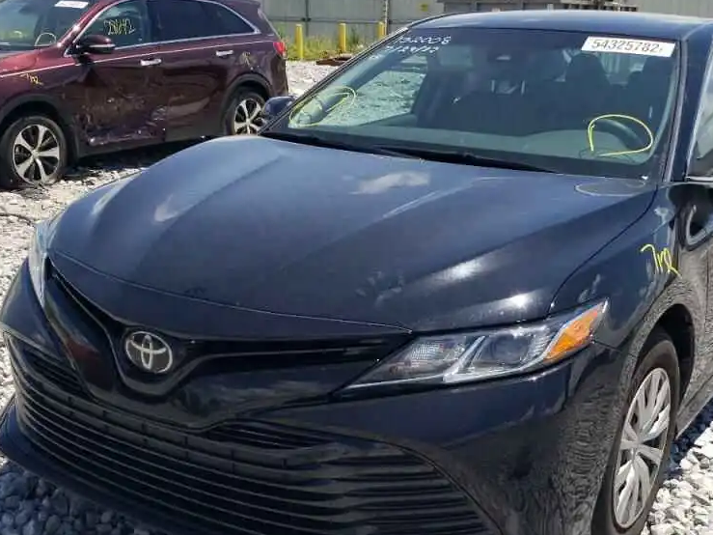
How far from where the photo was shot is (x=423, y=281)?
2506mm

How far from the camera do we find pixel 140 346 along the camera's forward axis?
8.33ft

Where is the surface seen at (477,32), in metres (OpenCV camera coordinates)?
(0.52, -1.00, 4.12)

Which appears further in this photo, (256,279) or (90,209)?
(90,209)

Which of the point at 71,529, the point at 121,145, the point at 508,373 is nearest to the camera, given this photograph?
the point at 508,373

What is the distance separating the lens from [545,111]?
141 inches

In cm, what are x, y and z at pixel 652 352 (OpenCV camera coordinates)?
(90, 26, 285)

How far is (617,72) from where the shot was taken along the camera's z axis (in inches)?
143

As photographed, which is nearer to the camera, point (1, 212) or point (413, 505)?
point (413, 505)

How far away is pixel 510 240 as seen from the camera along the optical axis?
2667 millimetres

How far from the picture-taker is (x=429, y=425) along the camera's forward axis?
2.30 metres

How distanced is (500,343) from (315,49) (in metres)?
22.7

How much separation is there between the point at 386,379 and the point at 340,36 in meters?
22.2

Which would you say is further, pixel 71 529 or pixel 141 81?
pixel 141 81

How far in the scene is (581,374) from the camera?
2.47 m

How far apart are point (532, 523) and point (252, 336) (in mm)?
873

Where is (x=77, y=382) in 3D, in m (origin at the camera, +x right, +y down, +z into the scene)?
(-0.79, 0.33, 2.75)

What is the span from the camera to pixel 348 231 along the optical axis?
2776 millimetres

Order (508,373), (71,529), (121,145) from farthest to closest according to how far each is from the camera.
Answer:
1. (121,145)
2. (71,529)
3. (508,373)

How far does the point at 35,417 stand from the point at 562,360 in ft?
5.47

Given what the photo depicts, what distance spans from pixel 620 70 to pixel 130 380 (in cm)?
222

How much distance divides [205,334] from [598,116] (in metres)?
1.81

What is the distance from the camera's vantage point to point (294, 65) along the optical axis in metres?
20.6
